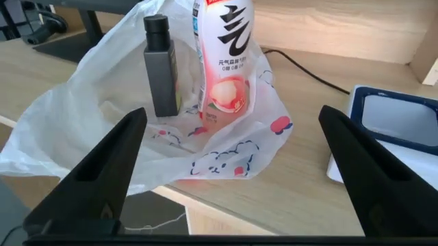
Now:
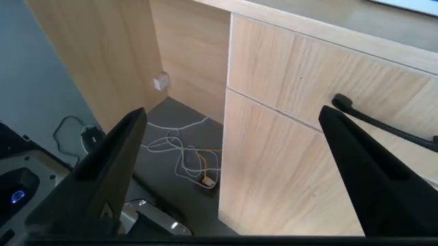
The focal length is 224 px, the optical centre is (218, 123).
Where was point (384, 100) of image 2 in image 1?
out of view
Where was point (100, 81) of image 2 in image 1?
hidden
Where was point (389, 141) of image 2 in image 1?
out of view
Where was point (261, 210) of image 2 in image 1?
out of view
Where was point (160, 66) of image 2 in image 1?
hidden
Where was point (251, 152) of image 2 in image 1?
out of view
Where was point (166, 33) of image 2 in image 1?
hidden
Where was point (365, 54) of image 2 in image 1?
out of view
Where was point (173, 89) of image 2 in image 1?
hidden
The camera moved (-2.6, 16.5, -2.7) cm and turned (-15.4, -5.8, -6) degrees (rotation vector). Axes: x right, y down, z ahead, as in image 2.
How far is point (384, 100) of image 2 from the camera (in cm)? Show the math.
Same point in image 1: out of view, so can't triangulate
Depth ≈ 28.3 cm
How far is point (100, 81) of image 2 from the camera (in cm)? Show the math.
Same point in image 1: hidden, so can't triangulate
Depth ≈ 110.7 cm
